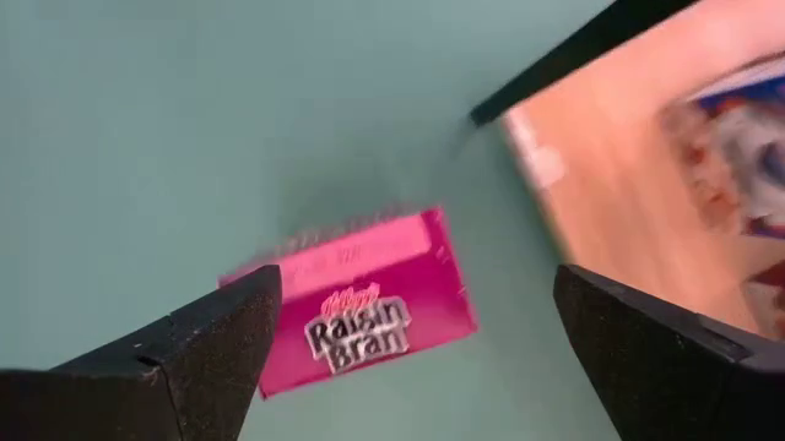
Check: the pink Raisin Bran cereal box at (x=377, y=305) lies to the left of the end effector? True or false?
True
